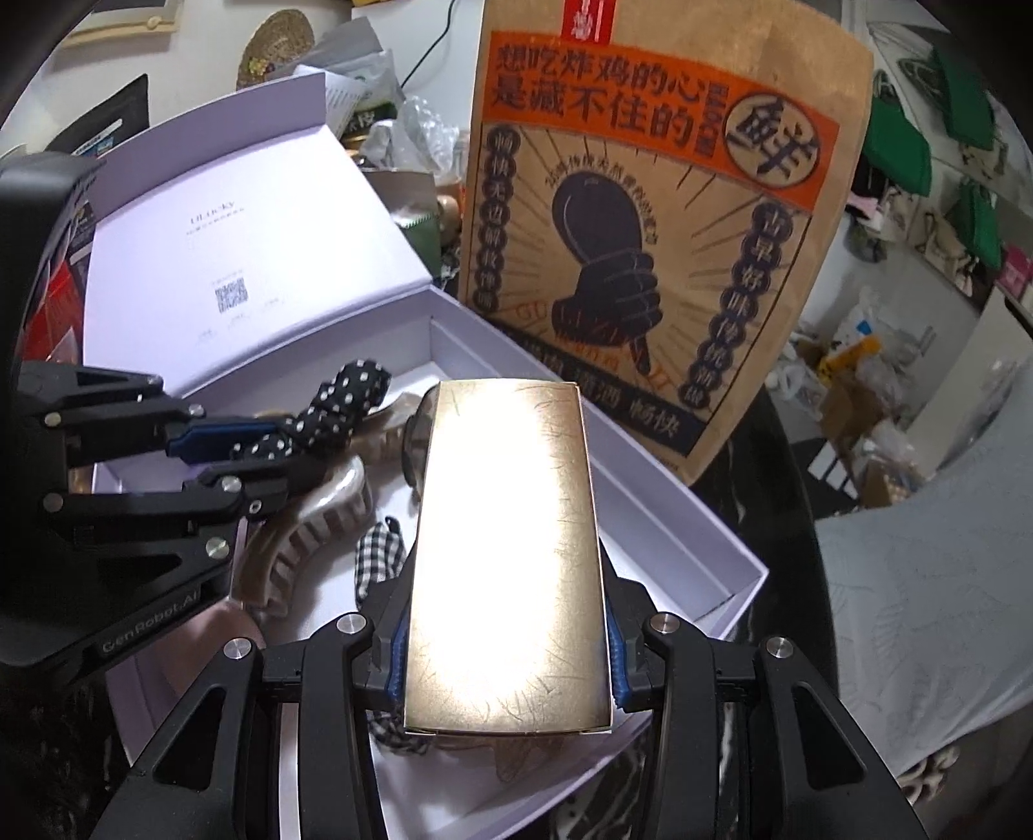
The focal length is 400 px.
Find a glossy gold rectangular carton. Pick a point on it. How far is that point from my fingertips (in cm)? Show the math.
Where the fingertips would meet: at (512, 550), depth ≈ 12.9 cm
Glossy gold rectangular carton: at (510, 556), depth ≈ 8.9 cm
Forward = object depth - fingertip depth = 8.9 - 12.9 = -4.0 cm
Right of the fingertips ≈ -0.1 cm
Down from the fingertips ≈ -1.0 cm
Straight-line distance = √(forward² + right² + down²) = √((-4.0)² + (-0.1)² + (-1.0)²) = 4.1 cm
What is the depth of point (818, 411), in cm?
132.2
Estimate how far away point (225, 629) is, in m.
0.108
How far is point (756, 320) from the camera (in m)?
0.124
